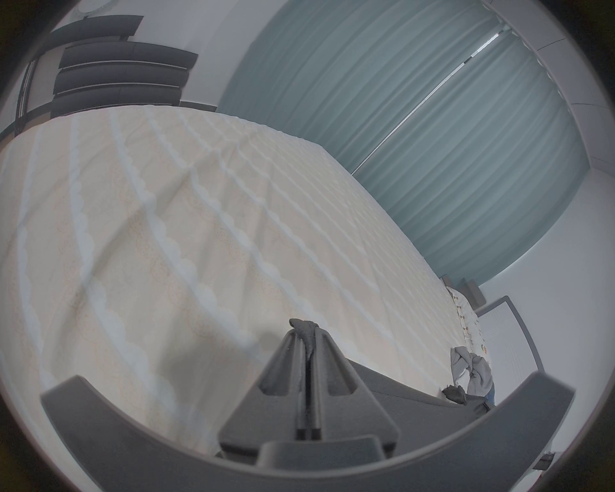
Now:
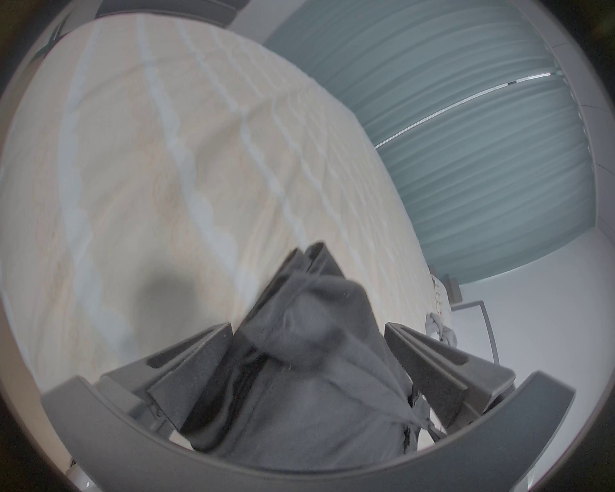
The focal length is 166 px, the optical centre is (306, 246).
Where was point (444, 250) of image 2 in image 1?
[453, 255]
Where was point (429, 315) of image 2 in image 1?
[453, 350]
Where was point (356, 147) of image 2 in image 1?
[322, 189]
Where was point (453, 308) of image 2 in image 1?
[479, 314]
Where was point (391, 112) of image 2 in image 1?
[361, 130]
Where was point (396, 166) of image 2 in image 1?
[382, 185]
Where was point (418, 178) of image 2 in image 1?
[407, 190]
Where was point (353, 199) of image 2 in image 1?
[310, 290]
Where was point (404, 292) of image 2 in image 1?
[413, 361]
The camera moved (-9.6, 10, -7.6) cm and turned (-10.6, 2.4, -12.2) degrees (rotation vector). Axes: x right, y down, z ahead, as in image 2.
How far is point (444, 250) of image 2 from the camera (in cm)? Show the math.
Match in image 1: (453, 255)
Lens distortion: too large to triangulate
Depth by eye ≈ 136.5 cm
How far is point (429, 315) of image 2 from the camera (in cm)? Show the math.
Match in image 1: (453, 350)
Lens distortion: too large to triangulate
Depth by eye ≈ 57.8 cm
